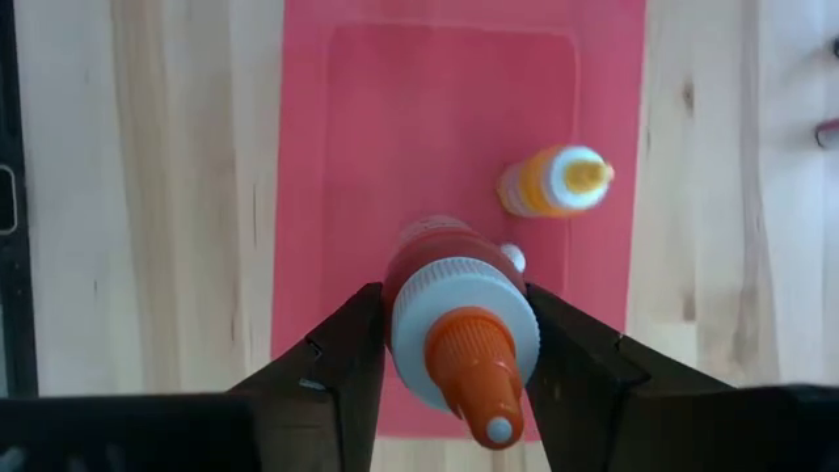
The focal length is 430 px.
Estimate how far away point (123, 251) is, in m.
0.28
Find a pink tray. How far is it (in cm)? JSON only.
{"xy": [392, 131], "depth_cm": 28.2}
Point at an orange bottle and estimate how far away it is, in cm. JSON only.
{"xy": [555, 182], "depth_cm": 18.8}
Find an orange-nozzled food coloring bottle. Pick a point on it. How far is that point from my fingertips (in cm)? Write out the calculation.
Where the fingertips would meet: at (460, 310), depth ≈ 10.9 cm
Orange-nozzled food coloring bottle: at (462, 327), depth ≈ 7.6 cm
Forward = object depth − fingertip depth = 7.6 − 10.9 = -3.3 cm
Right of the fingertips ≈ -0.3 cm
Down from the fingertips ≈ -0.3 cm
Straight-line distance = √(forward² + right² + down²) = √((-3.3)² + (-0.3)² + (-0.3)²) = 3.3 cm
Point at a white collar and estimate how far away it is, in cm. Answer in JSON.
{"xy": [420, 321], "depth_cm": 8.0}
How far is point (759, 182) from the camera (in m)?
0.29
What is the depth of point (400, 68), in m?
0.28
